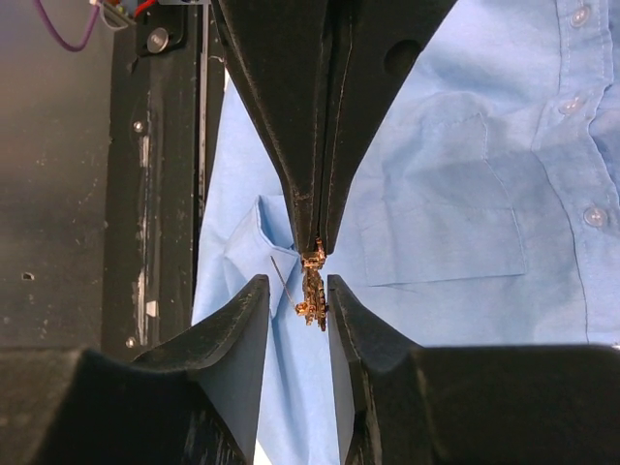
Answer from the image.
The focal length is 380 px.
(1) A curtain drawn across the picture starting from the right side would cover which first, the black base rail at (124, 213) or the brooch at (314, 289)?
Solution: The brooch
(2) From the camera's view, which side of the gripper is the black base rail at (124, 213) on, right or left?
Solution: Left
(3) Moving straight from the camera at a steady speed, which of the brooch at (314, 289) or the black base rail at (124, 213) would be reached sooner?
Solution: The brooch
